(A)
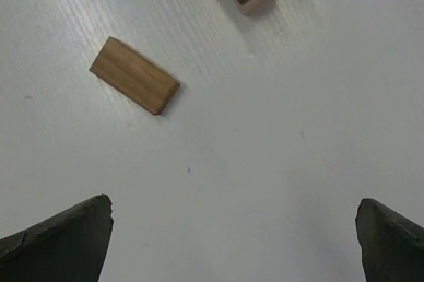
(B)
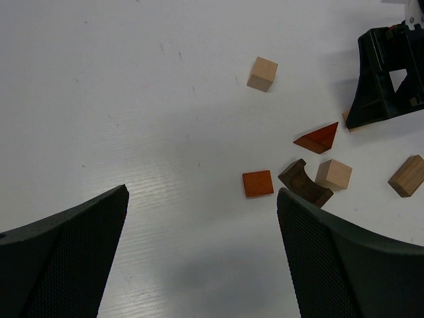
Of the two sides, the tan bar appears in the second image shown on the right.
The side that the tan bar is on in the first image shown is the left.
